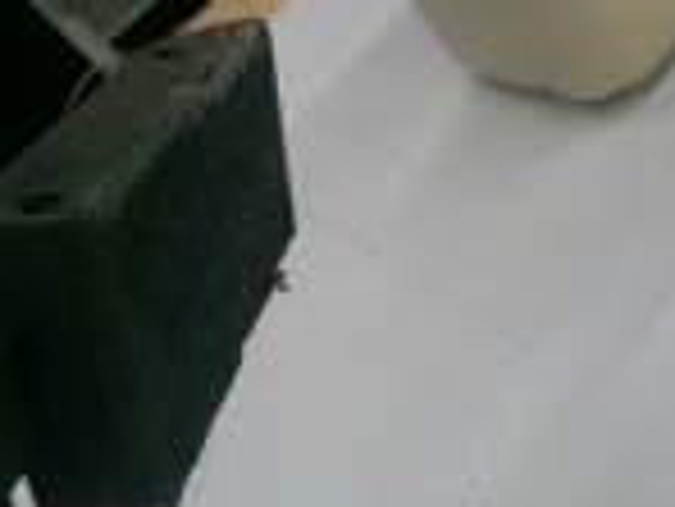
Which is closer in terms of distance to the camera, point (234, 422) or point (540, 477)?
point (540, 477)

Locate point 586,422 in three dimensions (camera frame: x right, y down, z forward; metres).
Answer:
(0.053, 0.036, 0.211)

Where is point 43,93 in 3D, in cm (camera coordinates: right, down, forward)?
(-44.4, -25.5, 168.6)

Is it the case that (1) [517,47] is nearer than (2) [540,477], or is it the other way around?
(2) [540,477]

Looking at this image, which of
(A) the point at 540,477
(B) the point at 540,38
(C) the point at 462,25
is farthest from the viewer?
(C) the point at 462,25

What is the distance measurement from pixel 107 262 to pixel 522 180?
0.659 ft

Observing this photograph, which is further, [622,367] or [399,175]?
[399,175]

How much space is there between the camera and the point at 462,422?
9.10 inches

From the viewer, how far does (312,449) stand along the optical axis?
0.26 metres

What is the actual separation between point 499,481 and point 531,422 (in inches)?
0.57

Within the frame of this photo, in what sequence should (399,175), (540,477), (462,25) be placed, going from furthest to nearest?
(399,175)
(462,25)
(540,477)

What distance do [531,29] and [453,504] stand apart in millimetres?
116

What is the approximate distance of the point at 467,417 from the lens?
0.758 feet

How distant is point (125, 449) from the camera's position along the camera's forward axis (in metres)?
0.09

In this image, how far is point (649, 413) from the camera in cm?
20.2

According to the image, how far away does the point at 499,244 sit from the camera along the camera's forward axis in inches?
10.19

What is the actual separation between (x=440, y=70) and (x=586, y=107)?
0.07m

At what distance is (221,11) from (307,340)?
0.26 m

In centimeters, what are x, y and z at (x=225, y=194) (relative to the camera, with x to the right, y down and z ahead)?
(-1.0, -0.6, 9.8)

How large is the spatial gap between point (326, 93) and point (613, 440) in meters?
0.19

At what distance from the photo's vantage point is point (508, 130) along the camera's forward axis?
285 millimetres

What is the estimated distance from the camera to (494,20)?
25.5cm

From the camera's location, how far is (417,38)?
343mm
